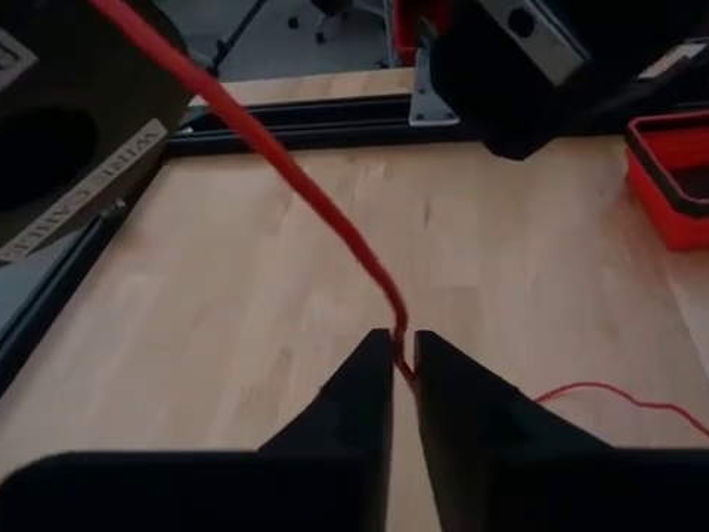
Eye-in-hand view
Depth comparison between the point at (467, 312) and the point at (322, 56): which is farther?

the point at (322, 56)

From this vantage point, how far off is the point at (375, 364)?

8.5 cm

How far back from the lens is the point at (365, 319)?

35.1 cm

